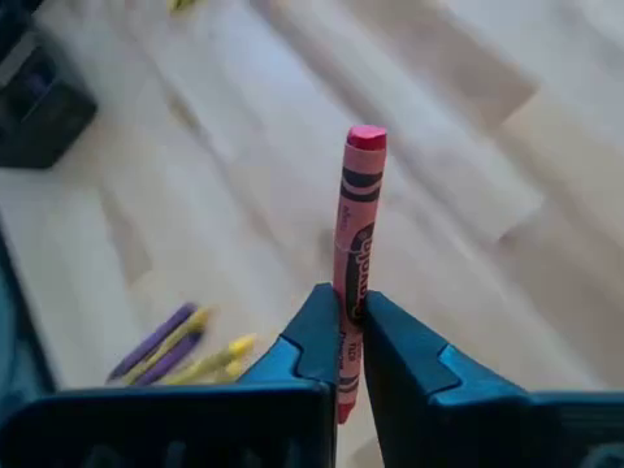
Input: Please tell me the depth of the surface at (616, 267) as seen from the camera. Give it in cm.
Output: Approx. 20.4 cm.
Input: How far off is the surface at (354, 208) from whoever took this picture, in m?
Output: Approx. 0.091 m.
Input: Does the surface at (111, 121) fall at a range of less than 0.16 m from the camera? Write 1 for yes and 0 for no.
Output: 0
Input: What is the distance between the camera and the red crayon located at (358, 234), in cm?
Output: Approx. 9.4 cm.
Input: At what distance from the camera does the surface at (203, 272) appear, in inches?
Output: Approx. 12.1 in.
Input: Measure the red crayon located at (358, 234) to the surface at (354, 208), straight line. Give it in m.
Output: Approx. 0.006 m.
